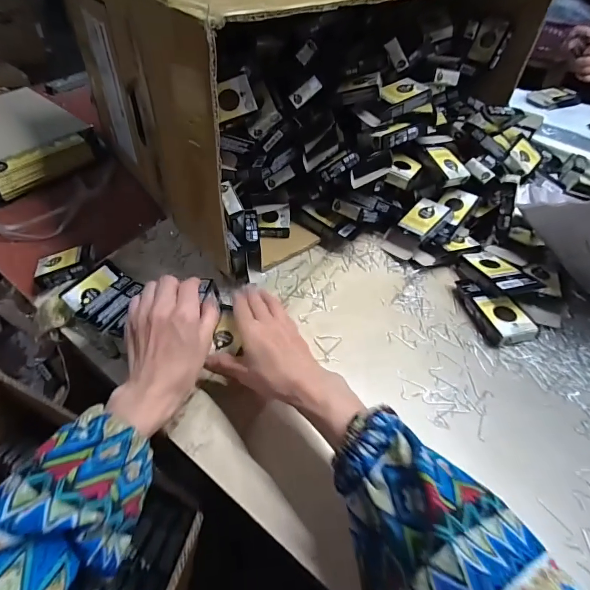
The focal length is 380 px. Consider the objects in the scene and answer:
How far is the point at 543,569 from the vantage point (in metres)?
0.259

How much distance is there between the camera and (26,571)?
0.783 feet

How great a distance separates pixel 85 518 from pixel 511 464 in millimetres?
374

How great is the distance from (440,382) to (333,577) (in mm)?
221

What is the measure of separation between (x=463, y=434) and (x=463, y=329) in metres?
0.134

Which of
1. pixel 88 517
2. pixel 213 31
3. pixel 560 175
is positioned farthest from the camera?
pixel 560 175

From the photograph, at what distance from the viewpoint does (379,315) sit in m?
0.505

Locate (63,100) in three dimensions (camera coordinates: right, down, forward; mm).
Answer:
(-599, -503, 897)

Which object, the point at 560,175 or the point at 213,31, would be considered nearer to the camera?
the point at 213,31

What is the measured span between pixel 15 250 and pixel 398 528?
0.603m

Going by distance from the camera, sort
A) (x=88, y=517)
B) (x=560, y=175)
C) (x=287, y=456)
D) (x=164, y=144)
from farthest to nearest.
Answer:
1. (x=560, y=175)
2. (x=164, y=144)
3. (x=287, y=456)
4. (x=88, y=517)

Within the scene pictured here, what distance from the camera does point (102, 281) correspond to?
0.456m

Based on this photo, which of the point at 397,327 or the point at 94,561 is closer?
the point at 94,561

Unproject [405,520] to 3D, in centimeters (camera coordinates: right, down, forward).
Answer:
(6.9, 14.2, 26.6)

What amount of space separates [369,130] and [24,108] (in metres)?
0.669

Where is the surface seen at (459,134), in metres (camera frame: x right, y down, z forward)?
(0.256, -0.254, 0.593)

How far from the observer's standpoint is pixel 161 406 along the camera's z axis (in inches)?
12.68

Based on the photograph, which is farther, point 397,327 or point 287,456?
point 397,327

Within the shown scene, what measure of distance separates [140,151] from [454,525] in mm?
578

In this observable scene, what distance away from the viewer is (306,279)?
0.537 m

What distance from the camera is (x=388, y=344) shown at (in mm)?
479

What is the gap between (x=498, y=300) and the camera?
51.2cm

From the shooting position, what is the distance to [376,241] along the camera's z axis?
1.942 feet
